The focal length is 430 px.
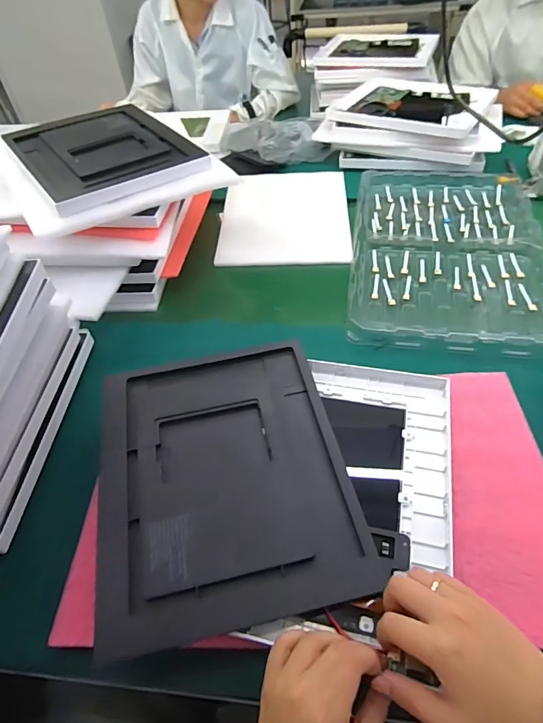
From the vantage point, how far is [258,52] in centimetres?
121.8

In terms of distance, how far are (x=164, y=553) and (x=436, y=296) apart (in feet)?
1.723

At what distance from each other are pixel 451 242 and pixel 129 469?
25.19 inches

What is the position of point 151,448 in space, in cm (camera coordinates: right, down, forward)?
(-12.9, 9.4, 46.1)

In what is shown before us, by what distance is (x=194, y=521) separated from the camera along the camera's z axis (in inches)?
16.10

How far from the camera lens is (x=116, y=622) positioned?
35.6 centimetres

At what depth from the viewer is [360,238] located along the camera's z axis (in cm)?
72.5

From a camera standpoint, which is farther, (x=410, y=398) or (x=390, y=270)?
(x=390, y=270)

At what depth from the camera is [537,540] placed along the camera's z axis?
411 mm

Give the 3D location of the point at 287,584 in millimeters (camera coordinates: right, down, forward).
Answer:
(14, 196, 376)

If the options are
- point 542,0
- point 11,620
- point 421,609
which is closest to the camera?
point 421,609

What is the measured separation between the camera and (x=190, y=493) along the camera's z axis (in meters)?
0.428

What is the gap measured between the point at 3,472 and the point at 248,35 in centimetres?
131.1

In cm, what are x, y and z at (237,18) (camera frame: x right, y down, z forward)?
(-9.6, -95.4, 118.9)

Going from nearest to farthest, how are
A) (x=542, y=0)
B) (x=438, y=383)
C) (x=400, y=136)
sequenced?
(x=438, y=383), (x=400, y=136), (x=542, y=0)

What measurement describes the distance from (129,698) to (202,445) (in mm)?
280

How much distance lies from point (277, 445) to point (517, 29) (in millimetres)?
1365

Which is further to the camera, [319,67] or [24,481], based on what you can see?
[319,67]

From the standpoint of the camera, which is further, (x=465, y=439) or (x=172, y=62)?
(x=172, y=62)

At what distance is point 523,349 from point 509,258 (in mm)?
222

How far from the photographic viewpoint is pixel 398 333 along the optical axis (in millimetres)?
600

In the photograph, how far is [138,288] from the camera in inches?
26.89

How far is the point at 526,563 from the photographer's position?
39.9cm
